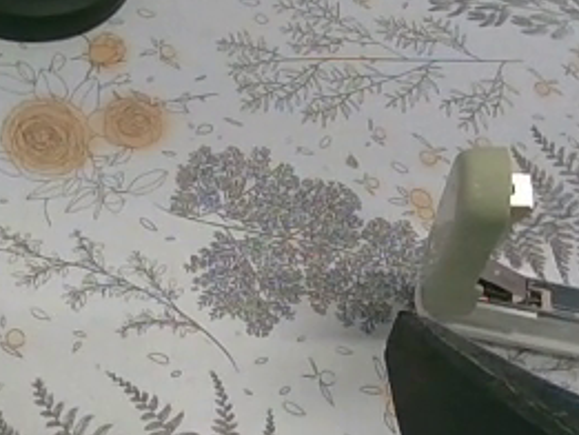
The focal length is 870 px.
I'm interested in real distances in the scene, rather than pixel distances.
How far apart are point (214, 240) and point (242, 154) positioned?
47 mm

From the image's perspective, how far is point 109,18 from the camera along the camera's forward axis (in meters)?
0.409

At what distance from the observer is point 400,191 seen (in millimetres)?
426

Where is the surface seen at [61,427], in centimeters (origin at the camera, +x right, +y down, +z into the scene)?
(-8.8, 8.1, 32.5)

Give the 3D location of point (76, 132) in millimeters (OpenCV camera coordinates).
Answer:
(-95, -38, 379)

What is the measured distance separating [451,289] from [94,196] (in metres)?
0.152

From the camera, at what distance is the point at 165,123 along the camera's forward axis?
39.6 cm

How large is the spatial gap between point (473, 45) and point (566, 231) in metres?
0.109

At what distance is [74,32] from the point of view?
39.6 centimetres

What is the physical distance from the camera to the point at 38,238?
35.2cm

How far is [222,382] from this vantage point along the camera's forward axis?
1.168 feet

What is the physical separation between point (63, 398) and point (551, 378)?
0.222 metres

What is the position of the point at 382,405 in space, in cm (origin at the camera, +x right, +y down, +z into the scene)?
(3.8, 7.9, 37.8)

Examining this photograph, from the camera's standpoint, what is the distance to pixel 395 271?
0.407 meters

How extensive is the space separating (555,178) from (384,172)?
94 millimetres

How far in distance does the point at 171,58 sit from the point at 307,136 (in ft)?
0.243

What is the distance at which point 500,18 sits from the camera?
0.497 meters

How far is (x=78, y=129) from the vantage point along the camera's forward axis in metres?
0.379
